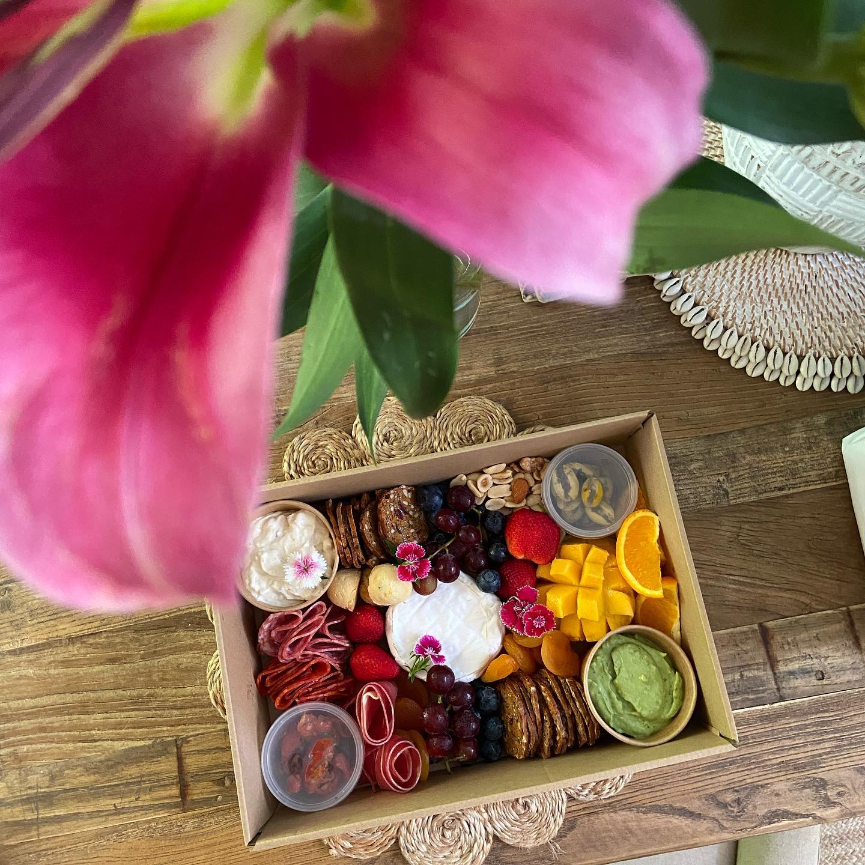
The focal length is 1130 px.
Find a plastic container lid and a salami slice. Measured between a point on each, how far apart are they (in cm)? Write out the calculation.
Plastic container lid: at (303, 752), depth: about 79.5 cm
Salami slice: at (376, 712), depth: about 80.4 cm
Offset in the image plane: about 5.8 cm
Depth offset = 80.4 - 79.5 = 0.9 cm
Straight-line distance = sqrt(offset in the image plane^2 + depth offset^2) = sqrt(5.8^2 + 0.9^2) = 5.9 cm
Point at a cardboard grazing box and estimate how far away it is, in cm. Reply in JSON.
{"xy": [483, 775], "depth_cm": 78.5}
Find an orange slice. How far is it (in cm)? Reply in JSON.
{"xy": [640, 552], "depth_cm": 79.7}
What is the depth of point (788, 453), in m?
0.79
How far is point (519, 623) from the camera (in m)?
0.81
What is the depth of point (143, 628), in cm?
80.7
